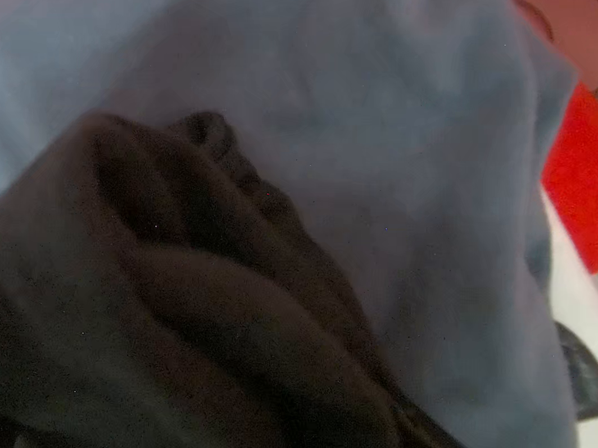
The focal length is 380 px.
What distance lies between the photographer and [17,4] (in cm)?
9.8

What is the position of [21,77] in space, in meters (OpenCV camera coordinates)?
(-0.091, -0.046, 0.104)

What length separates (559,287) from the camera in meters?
0.16

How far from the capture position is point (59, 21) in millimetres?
101

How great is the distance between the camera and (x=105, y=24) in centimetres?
10.4

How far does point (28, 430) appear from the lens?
7.7 centimetres

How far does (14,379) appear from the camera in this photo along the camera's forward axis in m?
0.07

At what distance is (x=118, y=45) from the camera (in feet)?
0.35

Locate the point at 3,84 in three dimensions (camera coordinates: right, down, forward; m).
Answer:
(-0.098, -0.044, 0.103)

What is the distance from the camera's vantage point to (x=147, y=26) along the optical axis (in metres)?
0.11

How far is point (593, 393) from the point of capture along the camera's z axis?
0.16m
